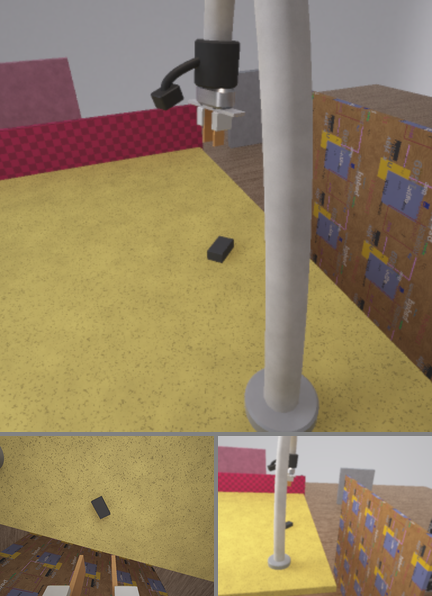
Prompt: Which one is farther, camera-wise: point 67,583 or the block near 100,507? Tell me briefly.
Response: Point 67,583 is further away.

Prompt: Which of point 7,523 and point 87,577 is at the greater distance from the camera? Tell me briefly.
Response: The farther one is point 87,577.

Prompt: Which is closest to the camera between point 139,465 and point 100,583? Tell me briefly.
Response: It's point 139,465.

Prompt: Along the viewing direction, how far away is point 48,542? Tell me briefly.
Response: 82.9 centimeters from the camera.

